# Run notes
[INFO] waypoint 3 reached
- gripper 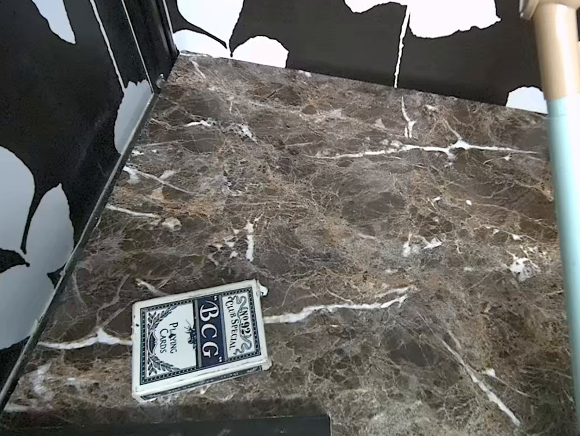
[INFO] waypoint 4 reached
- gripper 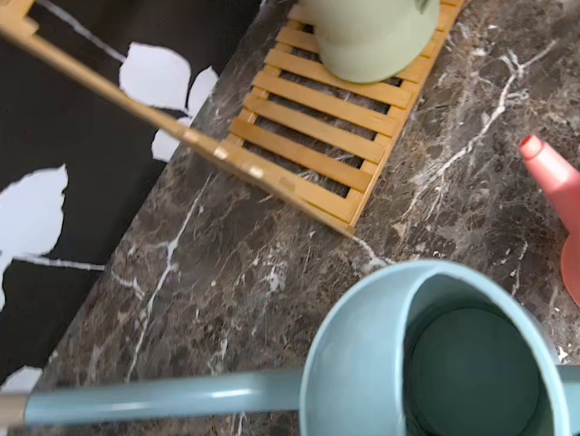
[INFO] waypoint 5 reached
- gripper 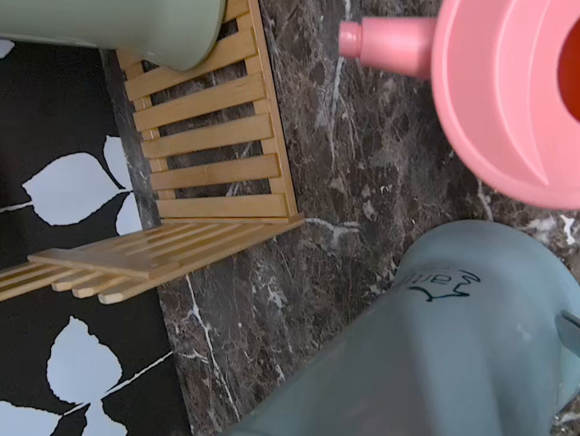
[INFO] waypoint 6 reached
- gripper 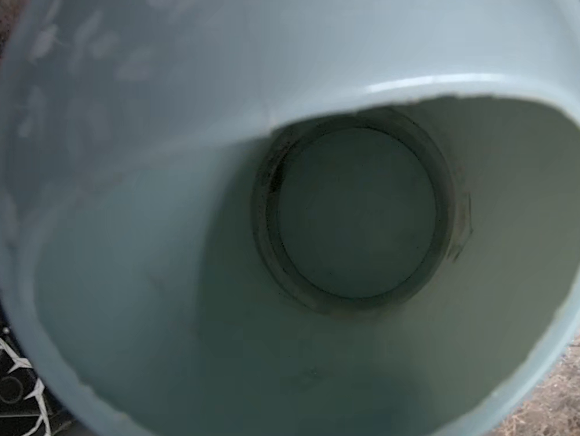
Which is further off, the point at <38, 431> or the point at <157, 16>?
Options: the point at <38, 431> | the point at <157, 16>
the point at <38, 431>
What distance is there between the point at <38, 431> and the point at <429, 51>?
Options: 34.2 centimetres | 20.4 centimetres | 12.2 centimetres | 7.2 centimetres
34.2 centimetres
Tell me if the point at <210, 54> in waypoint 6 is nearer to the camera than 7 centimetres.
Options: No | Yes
Yes
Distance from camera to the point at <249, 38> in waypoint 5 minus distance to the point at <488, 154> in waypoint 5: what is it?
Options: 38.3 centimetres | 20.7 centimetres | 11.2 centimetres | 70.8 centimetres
20.7 centimetres
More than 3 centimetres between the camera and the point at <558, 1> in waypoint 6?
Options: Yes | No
Yes
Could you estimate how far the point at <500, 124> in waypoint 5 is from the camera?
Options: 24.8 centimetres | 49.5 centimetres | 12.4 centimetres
12.4 centimetres
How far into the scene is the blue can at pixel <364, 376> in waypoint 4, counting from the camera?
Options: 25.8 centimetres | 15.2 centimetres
15.2 centimetres
